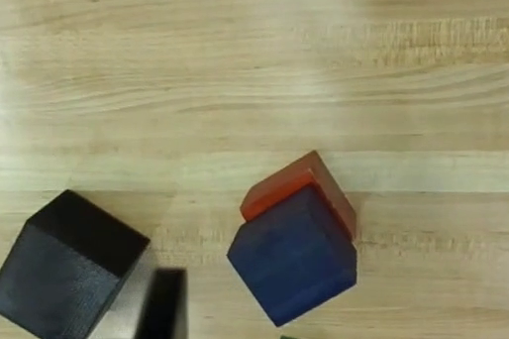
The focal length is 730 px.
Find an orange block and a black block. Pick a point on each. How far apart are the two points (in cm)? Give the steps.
Orange block: at (304, 174), depth ≈ 41.7 cm
Black block: at (75, 254), depth ≈ 42.7 cm
Difference in the image plane ≈ 14.1 cm
Depth difference = 42.7 - 41.7 = 1.0 cm
Total distance = sqrt(difference in the image plane^2 + depth difference^2) = sqrt(14.1^2 + 1.0^2) = 14.1 cm
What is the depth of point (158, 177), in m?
0.48
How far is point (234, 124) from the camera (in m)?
0.46
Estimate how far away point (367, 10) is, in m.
0.43
